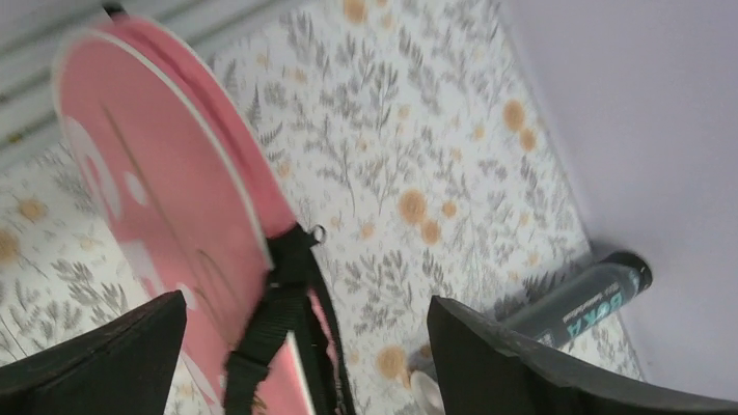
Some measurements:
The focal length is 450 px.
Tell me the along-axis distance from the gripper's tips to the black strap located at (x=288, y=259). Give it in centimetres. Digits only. 3.7
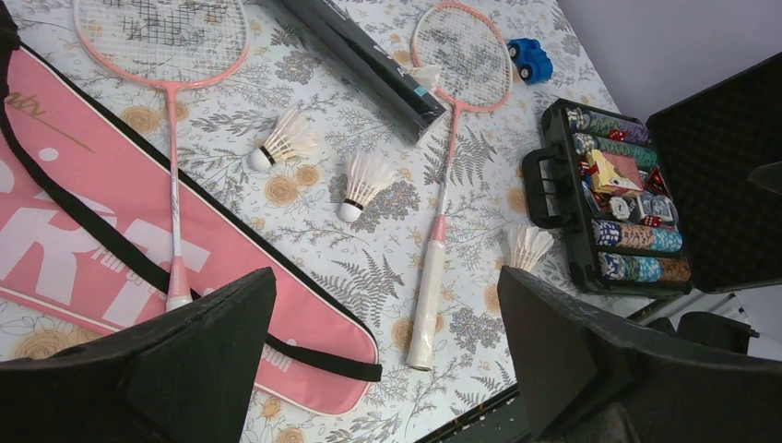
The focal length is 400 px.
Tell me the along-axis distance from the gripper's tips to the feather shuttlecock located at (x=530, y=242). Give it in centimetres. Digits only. 25.6
